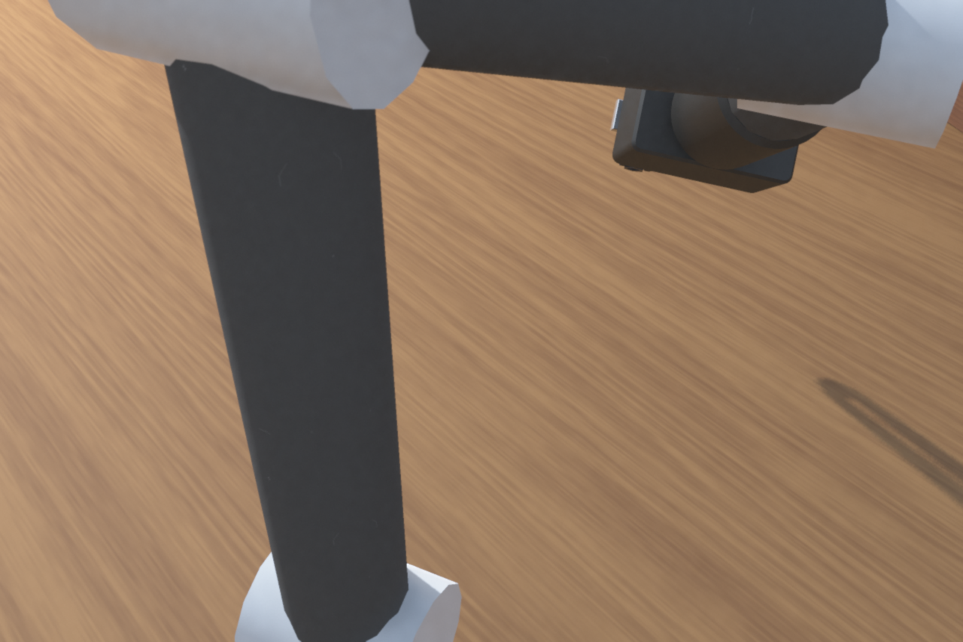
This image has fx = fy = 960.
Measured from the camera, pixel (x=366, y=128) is 0.236 m away.
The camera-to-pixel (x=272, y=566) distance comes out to 0.381 m.
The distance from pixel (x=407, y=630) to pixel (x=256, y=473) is 0.092 m.
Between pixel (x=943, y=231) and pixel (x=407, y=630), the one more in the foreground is pixel (x=407, y=630).
